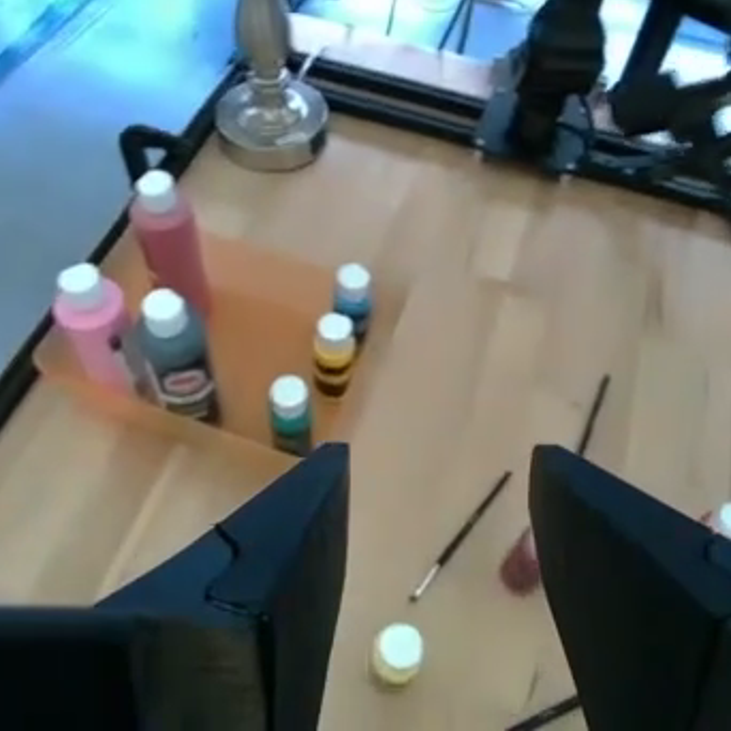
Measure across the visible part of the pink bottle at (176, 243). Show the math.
Physical span ≈ 4.7 cm
Edge pixels: (145, 256), (199, 235)
Apparent span = √((199 - 145)² + (256 - 235)²) = 58 px
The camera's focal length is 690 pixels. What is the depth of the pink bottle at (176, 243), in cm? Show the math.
Depth = focal length × physical span / apparent span = 690 × 4.7 / 58 = 55.9 cm
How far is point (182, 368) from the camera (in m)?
0.506
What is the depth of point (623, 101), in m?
0.398
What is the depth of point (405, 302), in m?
0.700
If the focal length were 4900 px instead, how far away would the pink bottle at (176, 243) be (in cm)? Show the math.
Depth = focal length × physical span / apparent span = 4900 × 4.7 / 58 = 397.1 cm
